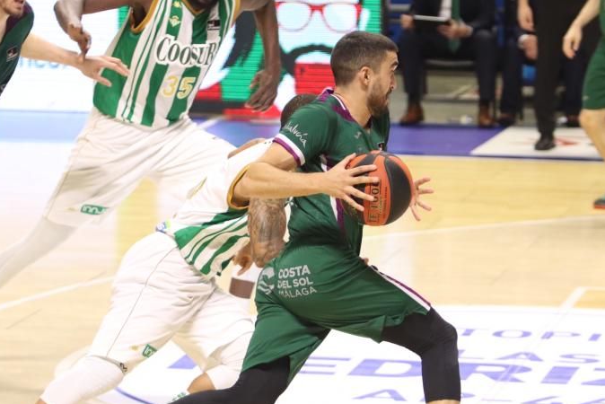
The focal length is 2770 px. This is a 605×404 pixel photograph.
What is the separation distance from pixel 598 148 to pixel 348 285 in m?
9.84

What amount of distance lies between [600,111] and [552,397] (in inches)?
285

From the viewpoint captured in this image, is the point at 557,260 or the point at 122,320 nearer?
the point at 122,320

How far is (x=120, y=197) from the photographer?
1255 cm

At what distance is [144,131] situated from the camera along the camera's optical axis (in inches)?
495

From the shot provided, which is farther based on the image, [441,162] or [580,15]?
[441,162]

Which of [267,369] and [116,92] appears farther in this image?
[116,92]

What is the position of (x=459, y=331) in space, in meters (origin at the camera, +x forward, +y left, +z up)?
(12.77, -0.72, -0.60)

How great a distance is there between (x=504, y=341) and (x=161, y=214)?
5760mm

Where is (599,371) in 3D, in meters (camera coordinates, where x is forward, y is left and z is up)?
(11.65, -1.25, -0.71)

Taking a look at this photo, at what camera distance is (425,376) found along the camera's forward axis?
8458 mm

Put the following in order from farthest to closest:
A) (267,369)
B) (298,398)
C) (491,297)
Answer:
(491,297)
(298,398)
(267,369)

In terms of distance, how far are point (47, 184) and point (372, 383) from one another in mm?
8670

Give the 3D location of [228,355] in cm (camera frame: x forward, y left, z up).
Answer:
(939, 25, -52)

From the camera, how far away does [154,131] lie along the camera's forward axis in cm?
1259

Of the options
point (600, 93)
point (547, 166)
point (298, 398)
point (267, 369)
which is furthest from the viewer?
point (547, 166)

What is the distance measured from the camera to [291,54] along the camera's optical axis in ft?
78.3

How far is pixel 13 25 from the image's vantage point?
34.3 feet

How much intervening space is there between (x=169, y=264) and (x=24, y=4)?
1.71m

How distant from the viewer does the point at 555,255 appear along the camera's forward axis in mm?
15866

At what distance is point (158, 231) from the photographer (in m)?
9.48

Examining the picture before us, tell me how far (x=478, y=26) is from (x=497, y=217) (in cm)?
674

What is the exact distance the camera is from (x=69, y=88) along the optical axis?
24511 millimetres
